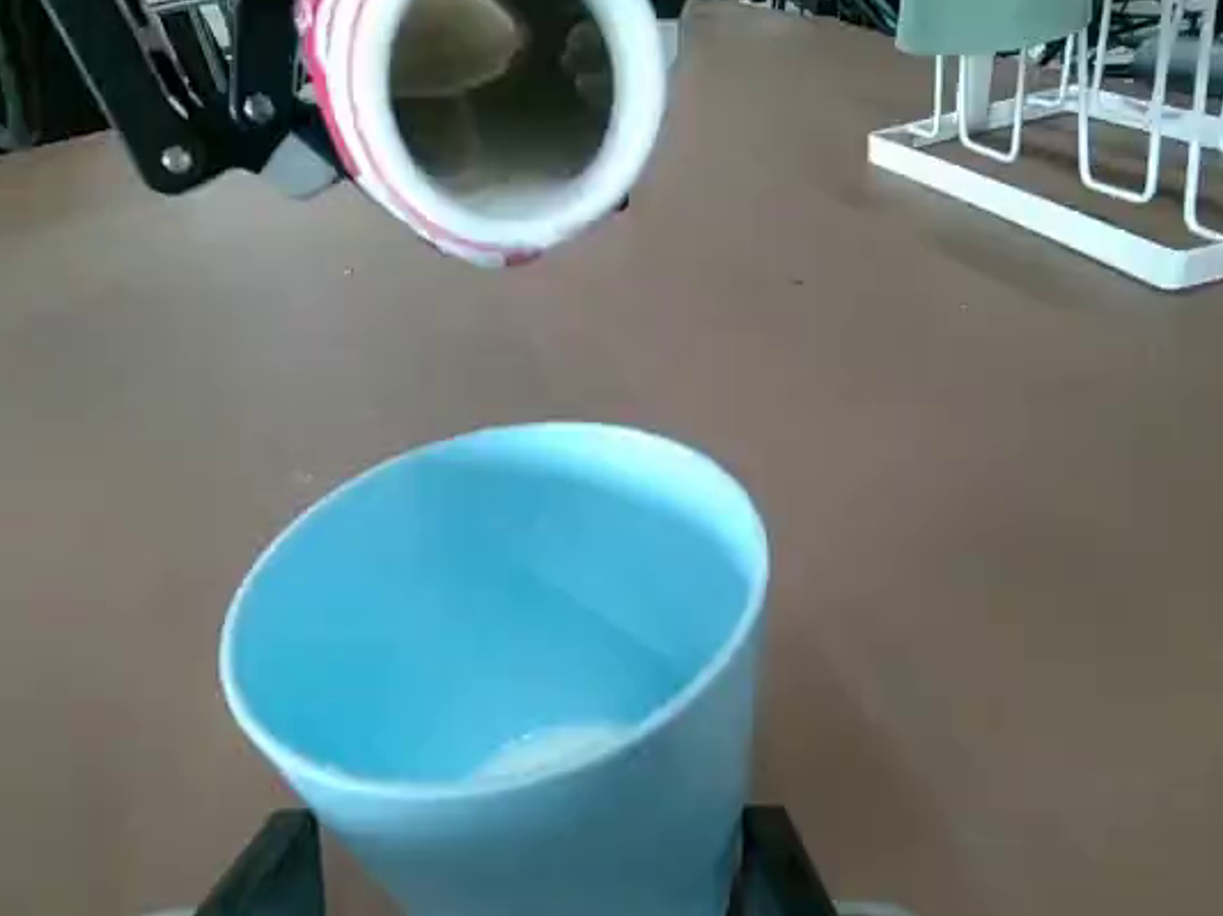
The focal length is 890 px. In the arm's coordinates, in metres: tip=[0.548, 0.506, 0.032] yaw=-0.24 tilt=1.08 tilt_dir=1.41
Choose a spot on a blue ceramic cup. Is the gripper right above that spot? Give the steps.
Blue ceramic cup: pixel (487, 653)
Spot straight below the gripper: (563, 912)
Error right in the image ≈ -0.005 m
Error up in the image ≈ 0.021 m
Image right, in the arm's axes = (cos(yaw), sin(yaw)) = (cos(-0.24), sin(-0.24)) = (0.971, -0.238)
Image up, in the arm's axes = (-sin(yaw), cos(yaw)) = (0.238, 0.971)
Move = error right · image right + error up · image up = -0.005 · (0.971, -0.238) + 0.021 · (0.238, 0.971) = (0.000, 0.022) m
Target = tip + move = (0.548, 0.506) + (0.000, 0.022) = (0.548, 0.528) m
Distance to move = √(0.000² + 0.022²) = 0.022 m
Lined up (within 0.02 m)? 0.022 ≥ 0.02, so no
